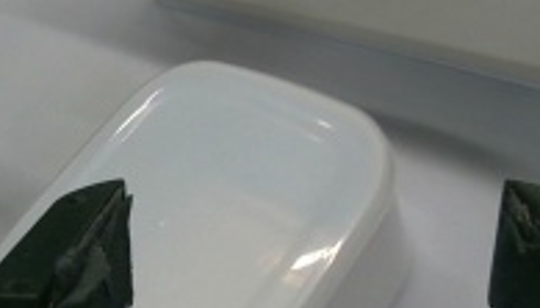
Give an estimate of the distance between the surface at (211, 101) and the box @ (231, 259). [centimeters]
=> 6 cm
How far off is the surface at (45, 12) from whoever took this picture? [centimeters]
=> 42 cm
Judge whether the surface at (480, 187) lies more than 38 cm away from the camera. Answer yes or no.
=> no
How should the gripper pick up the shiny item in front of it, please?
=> Grip gently by its opposite sides, as it may be slippery.
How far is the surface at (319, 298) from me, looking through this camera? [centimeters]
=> 16 cm
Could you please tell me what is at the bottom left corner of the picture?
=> It is one of the gripper's dark fingers, with a worn-looking surface.
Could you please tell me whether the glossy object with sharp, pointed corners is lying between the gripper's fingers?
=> There is a glossy object there, but its corners are rounded rather than sharp and pointed.
